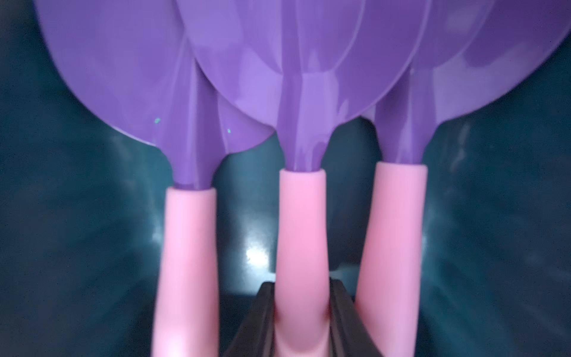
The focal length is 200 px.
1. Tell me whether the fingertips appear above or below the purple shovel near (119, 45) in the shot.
below
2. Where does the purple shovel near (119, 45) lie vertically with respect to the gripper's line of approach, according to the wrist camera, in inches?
3.7 in up
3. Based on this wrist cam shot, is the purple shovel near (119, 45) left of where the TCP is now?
yep
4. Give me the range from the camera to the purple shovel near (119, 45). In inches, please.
2.4 in
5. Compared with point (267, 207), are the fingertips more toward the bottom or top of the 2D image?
bottom
